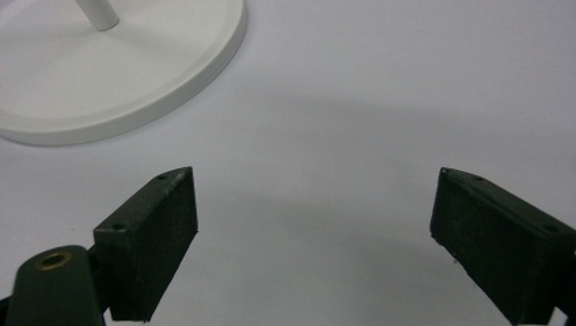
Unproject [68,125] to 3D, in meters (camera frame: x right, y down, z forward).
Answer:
(-0.122, -0.021, 0.164)

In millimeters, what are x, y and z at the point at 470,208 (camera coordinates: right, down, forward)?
(48, 12, 77)

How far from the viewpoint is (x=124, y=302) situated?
0.065m

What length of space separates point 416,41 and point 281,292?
0.172 meters

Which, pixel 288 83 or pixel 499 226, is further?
pixel 288 83

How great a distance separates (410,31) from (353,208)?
0.134m

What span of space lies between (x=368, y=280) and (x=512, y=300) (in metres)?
0.057

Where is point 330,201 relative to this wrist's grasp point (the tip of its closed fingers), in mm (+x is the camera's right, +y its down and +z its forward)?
(11, 11, 24)

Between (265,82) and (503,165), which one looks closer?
(503,165)

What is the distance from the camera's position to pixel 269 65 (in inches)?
7.39

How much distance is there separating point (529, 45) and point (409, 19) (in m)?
0.073

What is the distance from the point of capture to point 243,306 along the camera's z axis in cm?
11.7

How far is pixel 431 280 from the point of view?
0.116m

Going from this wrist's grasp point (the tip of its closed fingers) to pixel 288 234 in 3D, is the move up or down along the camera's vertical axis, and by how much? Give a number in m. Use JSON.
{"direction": "down", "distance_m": 0.025}

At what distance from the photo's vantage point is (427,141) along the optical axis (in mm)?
149

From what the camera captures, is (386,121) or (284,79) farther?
(284,79)

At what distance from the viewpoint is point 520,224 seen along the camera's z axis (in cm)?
6.3

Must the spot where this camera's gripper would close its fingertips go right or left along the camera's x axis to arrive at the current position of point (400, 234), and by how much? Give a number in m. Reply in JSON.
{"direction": "right", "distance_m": 0.039}

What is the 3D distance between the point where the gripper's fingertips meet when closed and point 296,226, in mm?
30

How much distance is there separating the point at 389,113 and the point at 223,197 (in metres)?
0.098

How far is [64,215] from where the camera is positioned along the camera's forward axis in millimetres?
144

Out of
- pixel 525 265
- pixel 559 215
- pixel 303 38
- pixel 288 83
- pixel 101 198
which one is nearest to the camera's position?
pixel 525 265

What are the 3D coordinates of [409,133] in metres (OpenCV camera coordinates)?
(0.063, -0.015, 0.153)

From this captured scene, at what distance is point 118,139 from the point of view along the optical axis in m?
0.166

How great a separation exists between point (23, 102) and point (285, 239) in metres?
0.181

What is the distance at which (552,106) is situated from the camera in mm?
155

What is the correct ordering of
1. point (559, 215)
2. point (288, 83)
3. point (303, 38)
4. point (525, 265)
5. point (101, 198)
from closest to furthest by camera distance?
point (525, 265) → point (559, 215) → point (101, 198) → point (288, 83) → point (303, 38)
